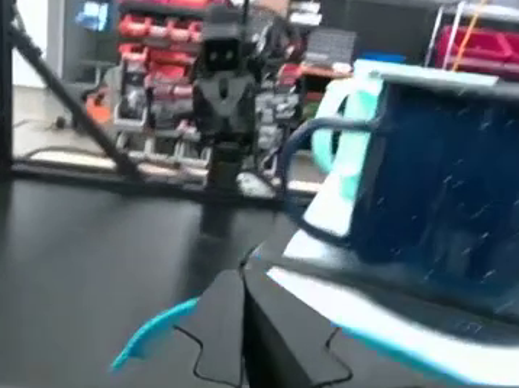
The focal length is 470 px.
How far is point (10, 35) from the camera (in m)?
0.677
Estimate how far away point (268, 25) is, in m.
0.579
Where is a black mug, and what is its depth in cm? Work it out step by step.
Location: (499, 162)
Edge pixels: (428, 294), (481, 88)
Size in pixels = sqrt((481 - 428)**2 + (294 - 88)**2) = 213 px
Real size ~ 7.4 cm
Depth = focal length * real size / size in pixels = 470 * 7.4 / 213 = 16.3 cm
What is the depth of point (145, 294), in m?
0.460
